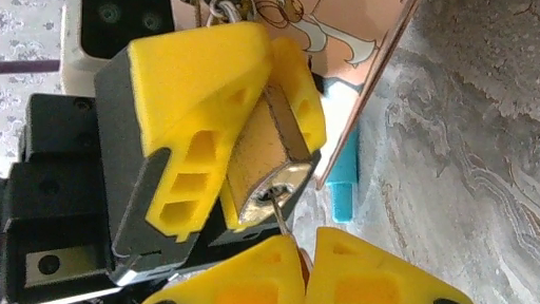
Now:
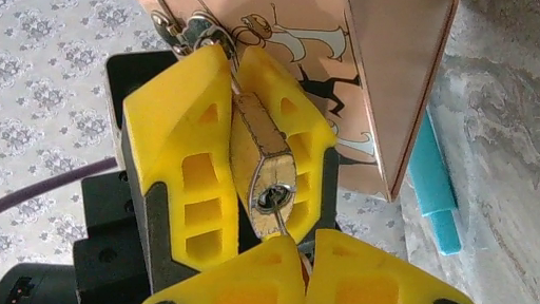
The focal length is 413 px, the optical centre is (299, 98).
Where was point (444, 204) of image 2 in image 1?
[347, 178]
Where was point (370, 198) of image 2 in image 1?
hidden
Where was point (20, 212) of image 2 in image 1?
out of view
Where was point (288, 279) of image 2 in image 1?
on the gripper
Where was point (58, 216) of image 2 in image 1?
out of view
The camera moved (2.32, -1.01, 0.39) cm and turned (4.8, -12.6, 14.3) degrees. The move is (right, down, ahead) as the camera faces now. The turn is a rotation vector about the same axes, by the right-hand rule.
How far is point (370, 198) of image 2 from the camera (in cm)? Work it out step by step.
Same point in image 1: hidden, so can't triangulate
Depth ≈ 67.8 cm
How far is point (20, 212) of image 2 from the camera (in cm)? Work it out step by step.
Same point in image 1: out of view, so can't triangulate
Depth ≈ 68.8 cm
